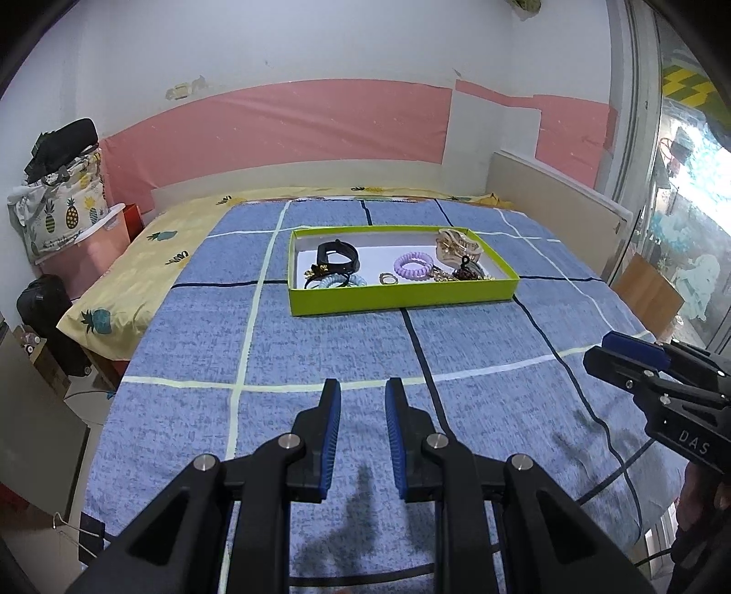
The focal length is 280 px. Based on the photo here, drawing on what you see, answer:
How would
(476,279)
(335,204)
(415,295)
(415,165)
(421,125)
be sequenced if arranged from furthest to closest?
(415,165) → (421,125) → (335,204) → (476,279) → (415,295)

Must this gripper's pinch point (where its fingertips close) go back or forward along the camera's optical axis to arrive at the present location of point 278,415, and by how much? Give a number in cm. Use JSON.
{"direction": "forward", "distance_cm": 6.8}

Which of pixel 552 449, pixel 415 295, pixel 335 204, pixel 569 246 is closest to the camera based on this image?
pixel 552 449

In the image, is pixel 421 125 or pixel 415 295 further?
pixel 421 125

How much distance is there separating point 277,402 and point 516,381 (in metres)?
0.21

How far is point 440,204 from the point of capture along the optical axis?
568mm

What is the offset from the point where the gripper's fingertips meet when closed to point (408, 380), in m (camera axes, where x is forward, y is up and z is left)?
(0.100, -0.022, -0.039)

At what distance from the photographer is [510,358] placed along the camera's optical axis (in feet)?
0.83

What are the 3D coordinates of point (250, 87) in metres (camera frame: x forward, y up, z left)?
(0.995, 1.156, 0.568)

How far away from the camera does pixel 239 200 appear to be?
1.32m

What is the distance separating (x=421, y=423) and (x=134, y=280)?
1078mm

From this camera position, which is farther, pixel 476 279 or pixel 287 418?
pixel 476 279

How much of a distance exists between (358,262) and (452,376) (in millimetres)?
204

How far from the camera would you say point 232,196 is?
1361 mm

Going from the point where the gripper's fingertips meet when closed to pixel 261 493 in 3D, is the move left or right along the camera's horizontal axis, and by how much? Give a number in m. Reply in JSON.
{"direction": "left", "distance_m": 0.024}

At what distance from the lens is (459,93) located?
1099mm

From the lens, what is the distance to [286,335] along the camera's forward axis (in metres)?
0.27

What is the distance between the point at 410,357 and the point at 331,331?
8.0 cm

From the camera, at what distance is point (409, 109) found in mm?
1168

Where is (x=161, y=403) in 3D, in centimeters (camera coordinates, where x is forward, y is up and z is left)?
(18.9, -7.7, 17.3)

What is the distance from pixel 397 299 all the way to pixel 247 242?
27.1cm

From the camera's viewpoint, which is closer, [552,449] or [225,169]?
[552,449]

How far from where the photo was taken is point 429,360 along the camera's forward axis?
250 millimetres

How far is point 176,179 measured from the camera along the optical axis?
1242 mm

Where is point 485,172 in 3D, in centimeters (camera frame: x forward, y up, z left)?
(139.5, 83.5, -73.4)

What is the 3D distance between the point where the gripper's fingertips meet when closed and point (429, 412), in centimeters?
10.2

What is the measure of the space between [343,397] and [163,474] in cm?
15.9
